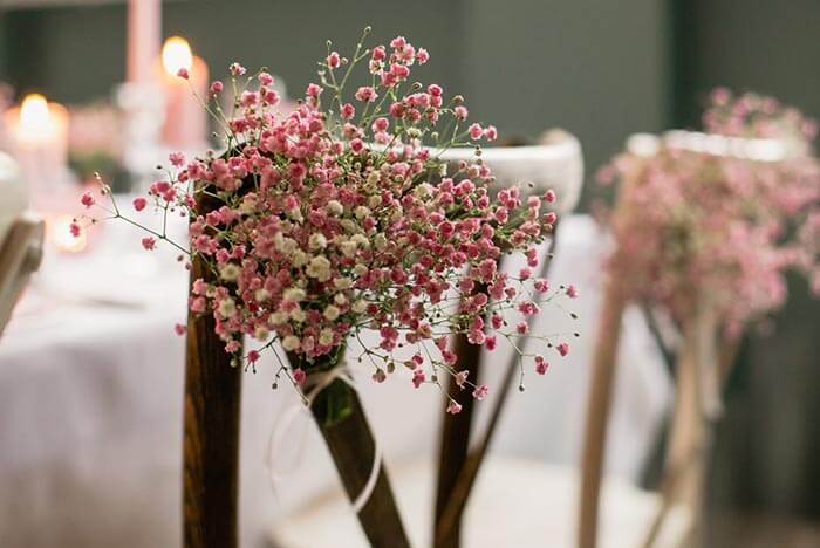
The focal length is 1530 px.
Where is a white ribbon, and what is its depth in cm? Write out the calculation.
Pixel: (289, 420)
Endpoints: (308, 377), (355, 513)
Span in the image = √((355 - 308)² + (513 - 377)²) = 144 px
Physical span ≈ 9.5 cm
Distance from the camera = focal length × physical span / span in the image = 1530 × 9.5 / 144 = 100.9 cm
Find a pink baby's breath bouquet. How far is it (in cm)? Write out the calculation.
Pixel: (350, 226)
Endpoints: (87, 194), (561, 296)
Span in the image = √((561 - 87)² + (296 - 194)²) = 485 px
Physical span ≈ 27.0 cm
Distance from the camera = focal length × physical span / span in the image = 1530 × 27.0 / 485 = 85.2 cm
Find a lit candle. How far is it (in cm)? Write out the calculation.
Pixel: (183, 97)
Endpoints: (178, 36), (188, 150)
Span in the image = √((188 - 178)² + (150 - 36)²) = 114 px
Physical span ≈ 16.0 cm
Distance from the camera = focal length × physical span / span in the image = 1530 × 16.0 / 114 = 214.7 cm
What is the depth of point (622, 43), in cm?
301.1
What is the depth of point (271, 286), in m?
0.817
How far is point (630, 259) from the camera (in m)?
1.717
